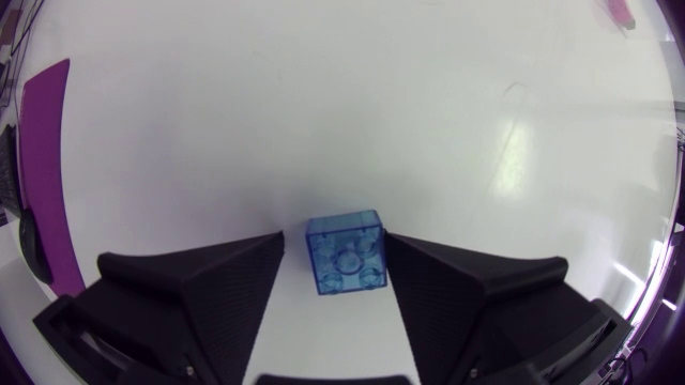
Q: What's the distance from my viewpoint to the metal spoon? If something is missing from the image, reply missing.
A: missing
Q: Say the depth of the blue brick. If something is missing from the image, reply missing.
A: 9.8 centimeters
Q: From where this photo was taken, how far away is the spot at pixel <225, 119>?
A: 10.8 centimeters
